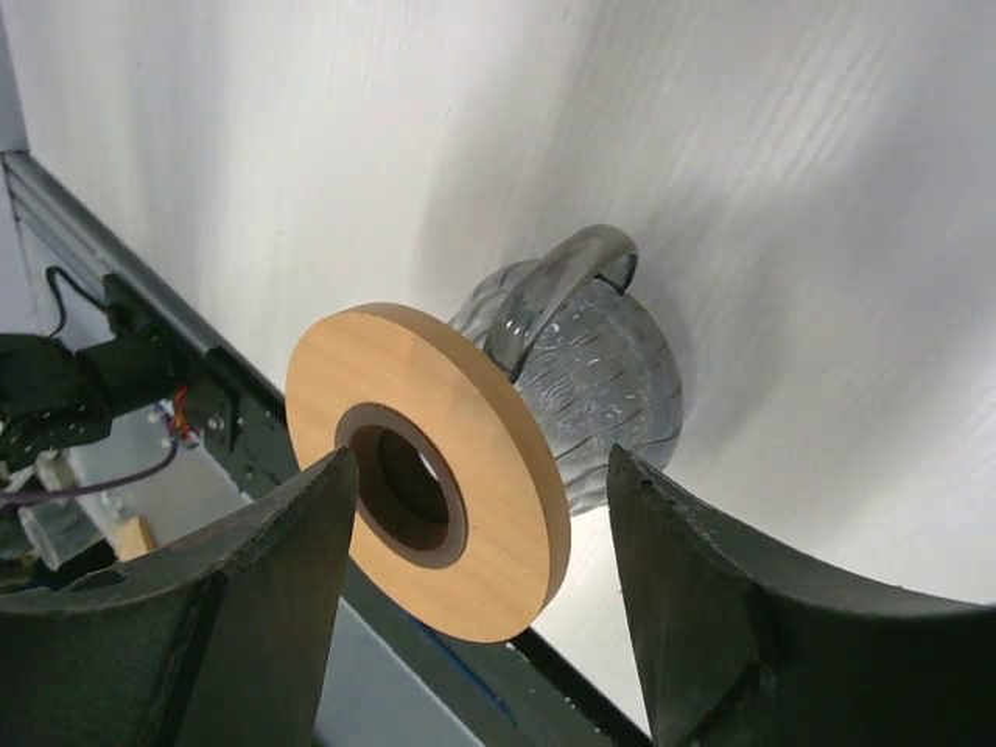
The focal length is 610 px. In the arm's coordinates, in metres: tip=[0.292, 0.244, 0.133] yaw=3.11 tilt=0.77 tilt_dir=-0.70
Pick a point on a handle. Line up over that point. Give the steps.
Handle: pixel (557, 273)
Going straight down, the gripper lands at: (524, 432)
Gap right in the image: about -0.016 m (as if seen from straight overhead; perspective puts the point's pixel right of the landing spot)
Gap up in the image: about 0.033 m
Image right, in the arm's axes = (cos(yaw), sin(yaw)) = (cos(3.11), sin(3.11)) = (-1.000, 0.032)
Image up, in the arm's axes = (-sin(yaw), cos(yaw)) = (-0.032, -1.000)
Move = gap right * image right + gap up * image up = -0.016 * (-1.000, 0.032) + 0.033 * (-0.032, -1.000) = (0.015, -0.034) m
New position = tip + move = (0.292, 0.244) + (0.015, -0.034) = (0.307, 0.210) m
Distance to move = sqrt(0.015^2 + (-0.034)^2) = 0.037 m
Lined up before the move (within 0.02 m)? 0.037 >= 0.02, so no
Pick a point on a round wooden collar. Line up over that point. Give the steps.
Round wooden collar: pixel (461, 536)
Going straight down, the gripper lands at: (524, 432)
Gap right in the image: about -0.021 m
Gap up in the image: about -0.043 m
Image right, in the arm's axes = (cos(yaw), sin(yaw)) = (cos(3.11), sin(3.11)) = (-1.000, 0.032)
Image up, in the arm's axes = (-sin(yaw), cos(yaw)) = (-0.032, -1.000)
Move = gap right * image right + gap up * image up = -0.021 * (-1.000, 0.032) + (-0.043) * (-0.032, -1.000) = (0.022, 0.042) m
New position = tip + move = (0.292, 0.244) + (0.022, 0.042) = (0.314, 0.286) m
Distance to move = sqrt(0.022^2 + 0.042^2) = 0.047 m
Lined up before the move (within 0.02 m)? 0.047 >= 0.02, so no
